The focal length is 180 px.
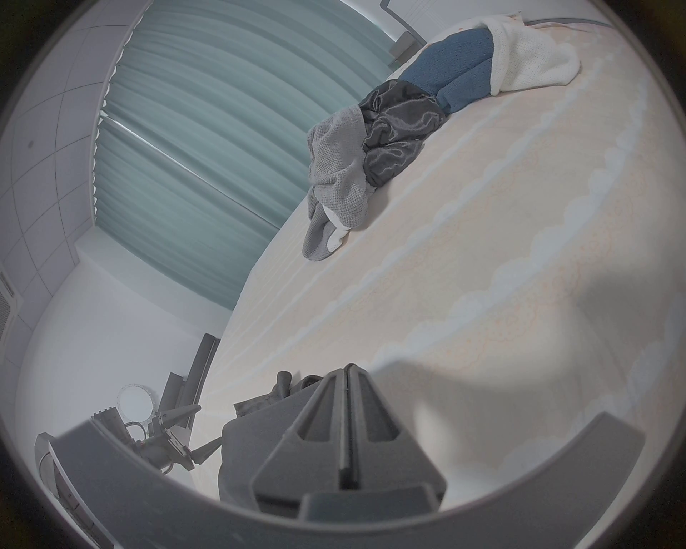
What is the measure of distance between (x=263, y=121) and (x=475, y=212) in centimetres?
152.1

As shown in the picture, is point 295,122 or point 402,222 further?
point 295,122

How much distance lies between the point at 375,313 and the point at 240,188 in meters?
1.655

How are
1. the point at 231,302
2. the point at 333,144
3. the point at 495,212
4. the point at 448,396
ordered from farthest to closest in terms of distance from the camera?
the point at 231,302 > the point at 333,144 > the point at 495,212 > the point at 448,396

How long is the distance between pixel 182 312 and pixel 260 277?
6.809 ft

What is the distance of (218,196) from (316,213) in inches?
62.15

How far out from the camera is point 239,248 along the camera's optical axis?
5.711 ft

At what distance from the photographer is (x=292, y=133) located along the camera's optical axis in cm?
109.3

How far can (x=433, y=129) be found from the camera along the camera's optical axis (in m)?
0.210

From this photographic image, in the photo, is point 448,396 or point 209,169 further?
point 209,169

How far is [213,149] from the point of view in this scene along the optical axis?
42.72 inches

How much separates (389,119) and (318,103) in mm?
1216

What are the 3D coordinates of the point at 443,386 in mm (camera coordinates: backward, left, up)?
(-76, -50, -55)

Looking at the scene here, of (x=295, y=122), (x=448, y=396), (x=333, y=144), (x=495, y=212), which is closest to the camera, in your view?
(x=448, y=396)

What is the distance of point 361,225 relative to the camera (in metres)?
0.237

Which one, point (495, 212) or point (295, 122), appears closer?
point (495, 212)

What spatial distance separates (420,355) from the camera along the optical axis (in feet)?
0.310

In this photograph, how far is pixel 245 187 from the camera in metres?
1.335

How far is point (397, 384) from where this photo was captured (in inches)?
3.76

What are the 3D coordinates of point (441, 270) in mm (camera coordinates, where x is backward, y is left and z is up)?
(-112, -64, 3)

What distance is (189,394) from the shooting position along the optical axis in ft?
4.822

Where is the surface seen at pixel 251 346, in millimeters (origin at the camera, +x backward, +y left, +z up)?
(-367, 199, -158)

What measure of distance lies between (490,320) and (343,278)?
0.149m
